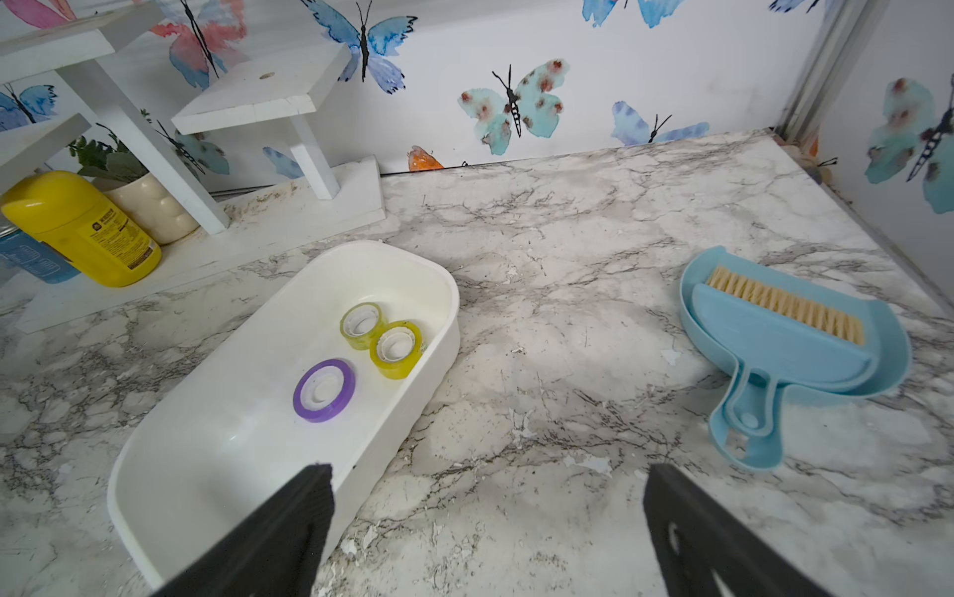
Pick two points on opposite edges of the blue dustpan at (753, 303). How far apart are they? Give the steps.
Actual size ≈ 14.5 cm
Opposite edges: (716, 247), (821, 405)
Size in pixels = √((821 − 716)² + (405 − 247)²) = 190 px
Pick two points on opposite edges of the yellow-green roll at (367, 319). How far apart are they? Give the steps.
Actual size ≈ 4.1 cm
Opposite edges: (348, 341), (379, 306)
Size in pixels = √((379 − 348)² + (341 − 306)²) = 47 px
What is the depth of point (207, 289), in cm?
40.8
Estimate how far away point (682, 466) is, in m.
0.226
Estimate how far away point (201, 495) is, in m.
0.245
